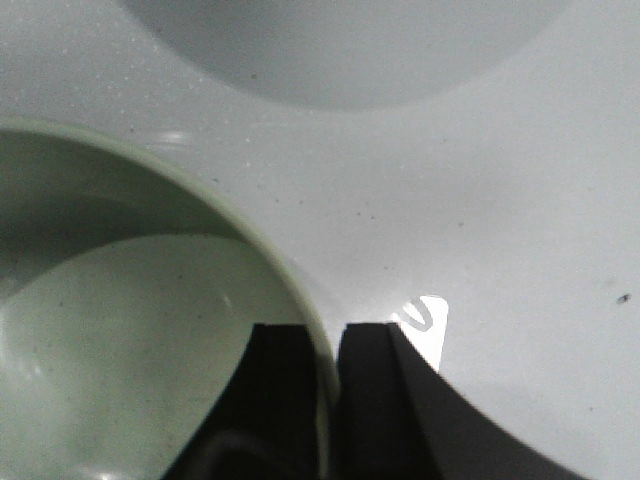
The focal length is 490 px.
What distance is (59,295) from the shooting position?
0.155m

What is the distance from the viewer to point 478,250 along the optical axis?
16.1cm

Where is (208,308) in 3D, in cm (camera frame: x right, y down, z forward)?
(-3.4, 2.5, 15.5)

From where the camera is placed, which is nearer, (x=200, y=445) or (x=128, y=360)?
(x=200, y=445)

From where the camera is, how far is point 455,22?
5.94 inches

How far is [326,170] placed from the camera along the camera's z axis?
0.157 meters

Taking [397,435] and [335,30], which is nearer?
[397,435]

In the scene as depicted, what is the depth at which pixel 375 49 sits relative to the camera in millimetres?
152

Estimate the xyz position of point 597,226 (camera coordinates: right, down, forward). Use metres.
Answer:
(0.091, -0.001, 0.161)

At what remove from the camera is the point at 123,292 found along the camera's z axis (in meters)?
0.155

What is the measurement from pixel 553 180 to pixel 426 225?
0.042 metres

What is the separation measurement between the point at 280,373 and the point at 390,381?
20 millimetres

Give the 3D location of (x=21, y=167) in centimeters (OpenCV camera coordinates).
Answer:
(-8.0, -1.6, 13.4)

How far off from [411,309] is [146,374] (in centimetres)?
8.8

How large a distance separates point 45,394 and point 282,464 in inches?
4.70

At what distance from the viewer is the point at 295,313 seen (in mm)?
159

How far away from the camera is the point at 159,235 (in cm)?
15.3

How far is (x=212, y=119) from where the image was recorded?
15.3cm

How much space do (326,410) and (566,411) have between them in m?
0.118

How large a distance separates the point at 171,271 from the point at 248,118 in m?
0.053
